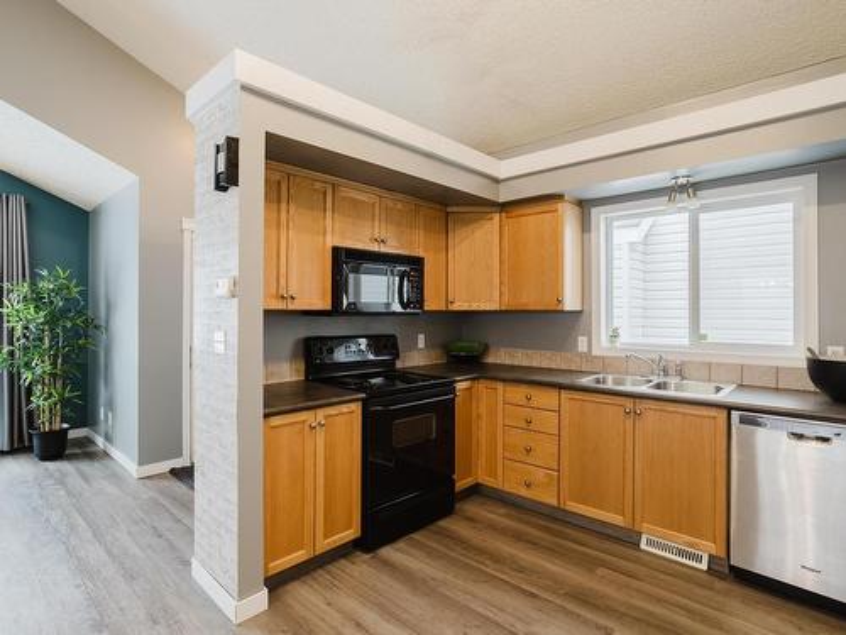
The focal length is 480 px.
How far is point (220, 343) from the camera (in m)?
2.270
